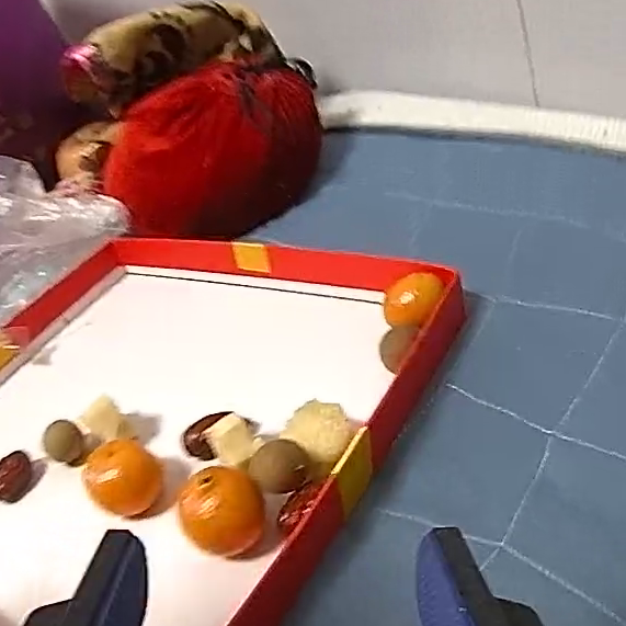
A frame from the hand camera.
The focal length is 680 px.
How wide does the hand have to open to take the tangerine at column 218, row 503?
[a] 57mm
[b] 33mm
b
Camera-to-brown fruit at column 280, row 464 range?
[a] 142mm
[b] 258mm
b
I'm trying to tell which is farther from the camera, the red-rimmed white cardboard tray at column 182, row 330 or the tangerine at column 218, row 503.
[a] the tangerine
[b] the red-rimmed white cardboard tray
b
